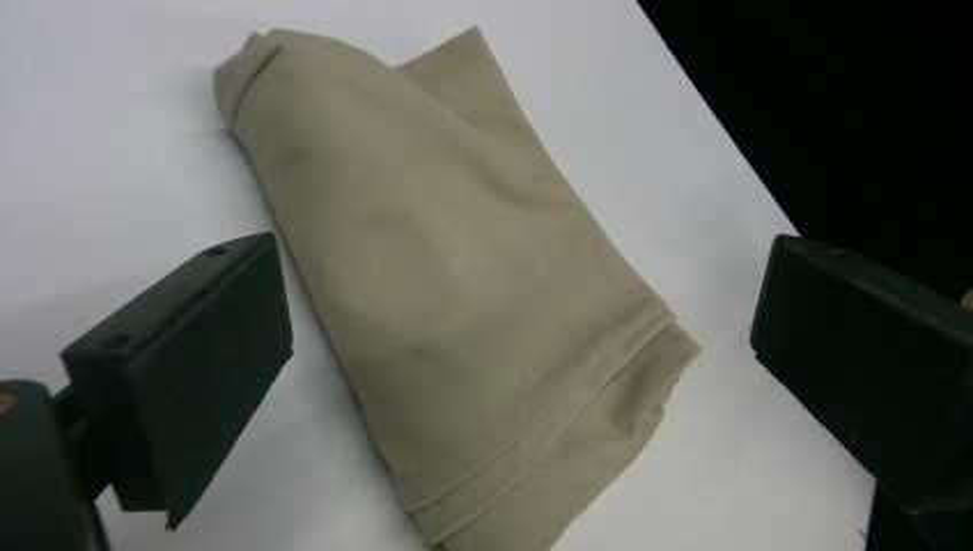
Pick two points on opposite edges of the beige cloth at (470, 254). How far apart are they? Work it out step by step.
Actual span ~ 15.4 cm
Edges: (382, 65), (587, 504)
Span in the image = sqrt((587 - 382)**2 + (504 - 65)**2) = 485 px
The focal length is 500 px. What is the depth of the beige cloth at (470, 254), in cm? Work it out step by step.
Depth = focal length * actual span / span in the image = 500 * 15.4 / 485 = 15.9 cm
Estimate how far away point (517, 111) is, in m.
0.20
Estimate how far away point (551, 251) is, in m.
0.19
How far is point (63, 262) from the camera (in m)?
0.12
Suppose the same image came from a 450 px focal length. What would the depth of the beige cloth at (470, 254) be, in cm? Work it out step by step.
Depth = focal length * actual span / span in the image = 450 * 15.4 / 485 = 14.3 cm
